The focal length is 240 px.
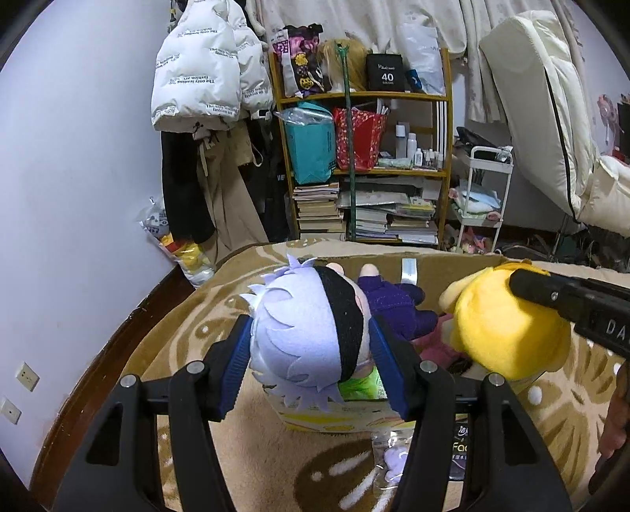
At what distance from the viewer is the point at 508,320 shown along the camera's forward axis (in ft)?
0.37

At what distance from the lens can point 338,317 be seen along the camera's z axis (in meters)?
0.11

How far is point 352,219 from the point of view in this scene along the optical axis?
94.1 cm

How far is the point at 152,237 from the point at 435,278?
1.12 m

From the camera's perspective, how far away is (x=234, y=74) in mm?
560

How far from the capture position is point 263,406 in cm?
22.4

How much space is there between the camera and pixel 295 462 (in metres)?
0.17

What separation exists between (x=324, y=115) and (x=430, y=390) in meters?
0.94

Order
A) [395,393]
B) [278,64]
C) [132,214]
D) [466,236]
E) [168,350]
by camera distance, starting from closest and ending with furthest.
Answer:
1. [395,393]
2. [168,350]
3. [278,64]
4. [132,214]
5. [466,236]

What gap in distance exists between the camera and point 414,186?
0.99 meters

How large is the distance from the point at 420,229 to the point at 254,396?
1.02 metres

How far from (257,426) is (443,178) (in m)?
1.06

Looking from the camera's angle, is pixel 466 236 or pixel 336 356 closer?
pixel 336 356

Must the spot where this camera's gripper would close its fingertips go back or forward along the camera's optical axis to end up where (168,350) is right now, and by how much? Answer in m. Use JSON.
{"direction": "forward", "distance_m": 0.181}

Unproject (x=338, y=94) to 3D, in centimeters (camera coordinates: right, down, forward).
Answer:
(9.9, -61.7, 76.7)

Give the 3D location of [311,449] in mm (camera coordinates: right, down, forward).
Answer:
(-1, 186, 181)

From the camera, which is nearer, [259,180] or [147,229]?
[147,229]

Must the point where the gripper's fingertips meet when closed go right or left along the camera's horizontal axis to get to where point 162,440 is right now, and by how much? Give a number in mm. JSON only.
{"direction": "left", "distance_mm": 177}

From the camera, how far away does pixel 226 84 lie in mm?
546

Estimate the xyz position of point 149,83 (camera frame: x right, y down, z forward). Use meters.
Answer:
(-0.759, -0.810, 0.715)

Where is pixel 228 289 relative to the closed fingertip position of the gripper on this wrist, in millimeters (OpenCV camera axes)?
(-150, 23, 288)

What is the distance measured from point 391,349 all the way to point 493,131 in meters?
1.34

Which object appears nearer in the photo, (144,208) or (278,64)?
(278,64)

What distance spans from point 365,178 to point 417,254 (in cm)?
82.1

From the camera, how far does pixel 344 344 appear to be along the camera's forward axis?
0.338 ft

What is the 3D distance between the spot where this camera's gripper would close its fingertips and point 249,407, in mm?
174

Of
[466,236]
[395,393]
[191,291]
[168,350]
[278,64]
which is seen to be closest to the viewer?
[395,393]
